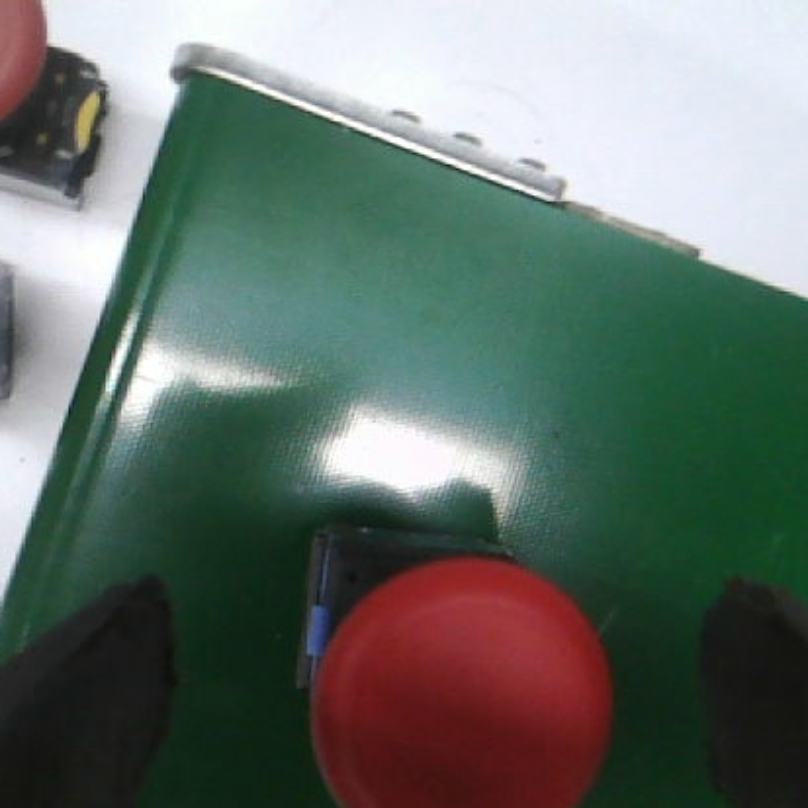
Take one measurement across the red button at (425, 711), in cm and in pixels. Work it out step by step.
True size ≈ 4.2 cm
Endpoints: (312, 711), (611, 711)
Apparent size = 611 − 312 = 299 px
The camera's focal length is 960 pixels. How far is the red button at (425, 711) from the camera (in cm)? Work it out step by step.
Distance = focal length × true size / apparent size = 960 × 4.2 / 299 = 13.5 cm
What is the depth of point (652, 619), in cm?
20.1
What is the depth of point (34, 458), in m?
0.24
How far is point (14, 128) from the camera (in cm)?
20.0
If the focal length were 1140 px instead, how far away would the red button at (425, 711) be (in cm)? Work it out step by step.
Distance = focal length × true size / apparent size = 1140 × 4.2 / 299 = 16.0 cm
